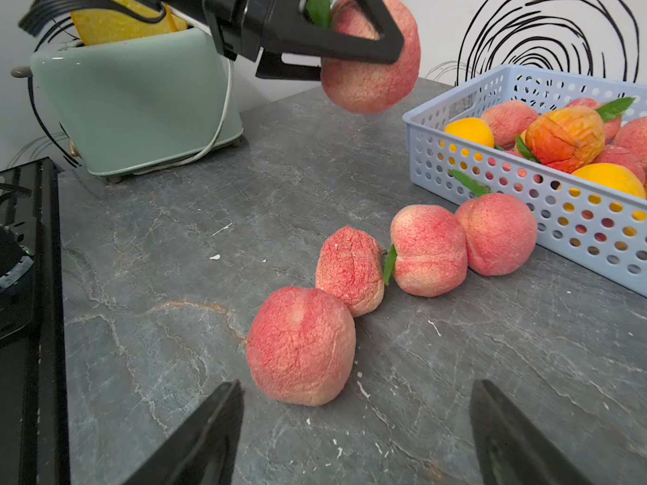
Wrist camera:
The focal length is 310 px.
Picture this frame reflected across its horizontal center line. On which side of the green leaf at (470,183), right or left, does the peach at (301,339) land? Left
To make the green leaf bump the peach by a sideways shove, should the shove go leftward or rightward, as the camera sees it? Leftward
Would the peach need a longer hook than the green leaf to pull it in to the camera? No
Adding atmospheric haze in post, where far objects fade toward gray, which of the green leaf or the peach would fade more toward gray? The green leaf
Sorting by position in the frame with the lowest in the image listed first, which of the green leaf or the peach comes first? The peach
